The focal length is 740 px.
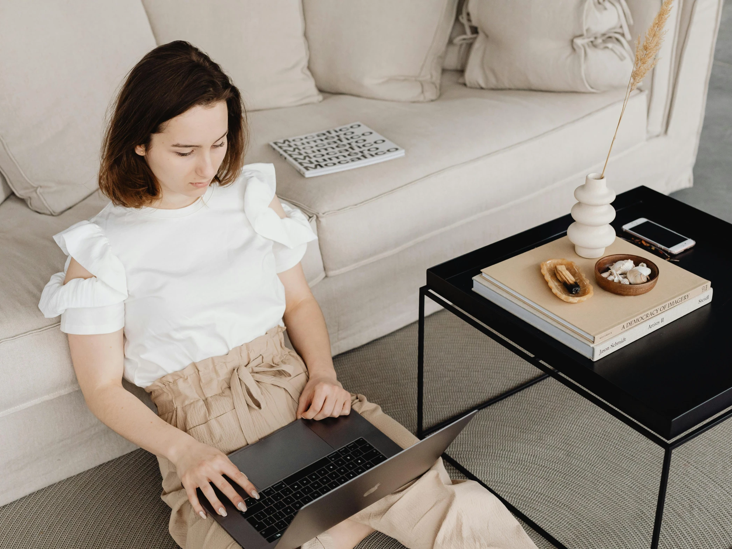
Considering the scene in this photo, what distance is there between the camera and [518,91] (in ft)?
7.18

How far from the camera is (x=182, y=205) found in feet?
4.14

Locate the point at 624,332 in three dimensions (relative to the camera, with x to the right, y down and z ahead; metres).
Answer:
(0.41, 0.09, 1.19)

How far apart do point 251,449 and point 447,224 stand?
0.87 meters

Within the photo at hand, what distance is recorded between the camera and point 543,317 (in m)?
1.24

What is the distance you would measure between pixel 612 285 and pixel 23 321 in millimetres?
1063

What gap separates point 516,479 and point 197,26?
145cm

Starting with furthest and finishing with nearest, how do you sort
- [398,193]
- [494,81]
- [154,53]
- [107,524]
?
[494,81] > [398,193] > [107,524] > [154,53]

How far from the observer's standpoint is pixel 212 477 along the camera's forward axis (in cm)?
113

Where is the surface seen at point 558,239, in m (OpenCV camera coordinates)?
(0.38, -0.07, 1.48)

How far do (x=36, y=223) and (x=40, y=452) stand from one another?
52 centimetres

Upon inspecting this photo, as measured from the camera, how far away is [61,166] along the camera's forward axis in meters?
1.75

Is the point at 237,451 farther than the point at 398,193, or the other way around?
the point at 398,193

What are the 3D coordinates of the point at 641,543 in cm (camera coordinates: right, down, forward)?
(52, 51, 140)

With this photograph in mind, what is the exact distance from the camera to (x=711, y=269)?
1.41 m

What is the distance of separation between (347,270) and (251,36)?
0.81 m

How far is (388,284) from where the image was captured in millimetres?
1894

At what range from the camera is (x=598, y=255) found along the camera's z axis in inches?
54.2

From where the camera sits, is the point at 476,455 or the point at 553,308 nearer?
the point at 553,308

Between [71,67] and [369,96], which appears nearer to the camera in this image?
[71,67]

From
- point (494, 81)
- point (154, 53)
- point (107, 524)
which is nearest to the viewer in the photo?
point (154, 53)

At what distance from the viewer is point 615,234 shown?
53.7 inches

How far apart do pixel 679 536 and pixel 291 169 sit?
1168mm
